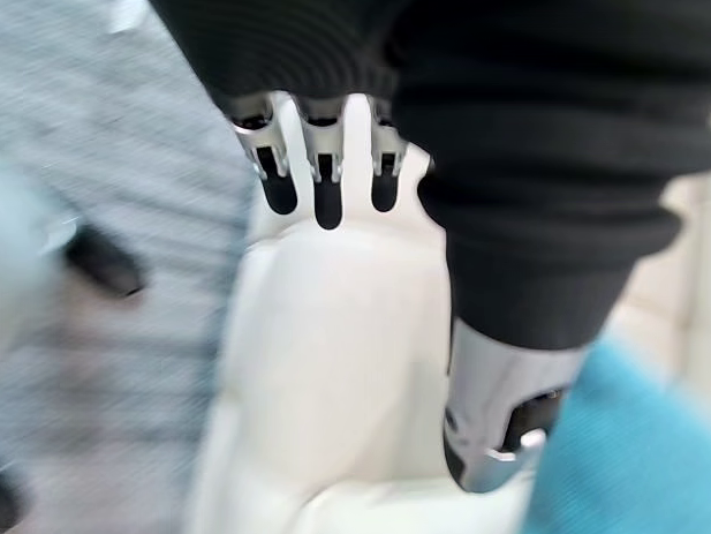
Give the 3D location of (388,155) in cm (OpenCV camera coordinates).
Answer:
(1.4, -4.5, 14.1)

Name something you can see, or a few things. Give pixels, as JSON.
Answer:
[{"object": "blue cushion", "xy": [637, 453]}]

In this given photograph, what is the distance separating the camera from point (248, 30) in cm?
6.3

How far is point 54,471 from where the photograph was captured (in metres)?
0.448

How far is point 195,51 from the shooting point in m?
0.070

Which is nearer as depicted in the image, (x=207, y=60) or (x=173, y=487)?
(x=207, y=60)

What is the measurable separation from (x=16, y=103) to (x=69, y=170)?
10.3 cm

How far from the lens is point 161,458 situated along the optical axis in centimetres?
50.2

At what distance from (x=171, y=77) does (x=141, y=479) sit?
595mm

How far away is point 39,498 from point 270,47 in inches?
24.82

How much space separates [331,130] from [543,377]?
0.109 m

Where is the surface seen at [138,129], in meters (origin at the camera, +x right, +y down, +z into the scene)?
(-0.320, -0.202, 0.536)

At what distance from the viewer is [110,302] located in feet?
1.613

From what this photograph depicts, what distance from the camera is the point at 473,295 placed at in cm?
6.3

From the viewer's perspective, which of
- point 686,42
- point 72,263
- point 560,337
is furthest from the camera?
point 72,263

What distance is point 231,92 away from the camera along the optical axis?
0.084 meters

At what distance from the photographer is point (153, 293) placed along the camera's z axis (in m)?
0.520

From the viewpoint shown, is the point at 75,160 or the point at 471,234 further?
the point at 75,160
